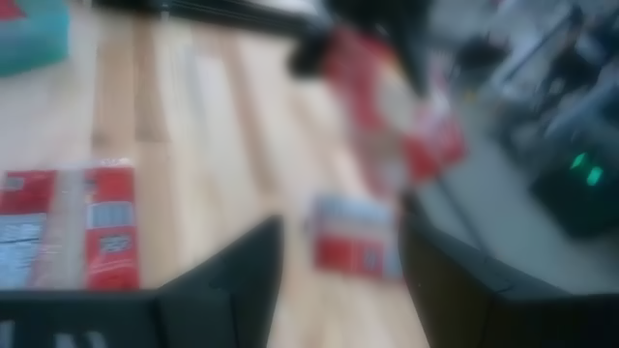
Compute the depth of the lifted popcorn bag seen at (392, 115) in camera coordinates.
9.6 inches
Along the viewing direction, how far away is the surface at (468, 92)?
121.6 inches
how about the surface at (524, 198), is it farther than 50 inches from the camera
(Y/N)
Y
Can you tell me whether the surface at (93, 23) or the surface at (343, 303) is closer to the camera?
the surface at (343, 303)
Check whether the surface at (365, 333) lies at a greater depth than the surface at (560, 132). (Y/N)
N
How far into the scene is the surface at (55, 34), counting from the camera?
14.4 inches
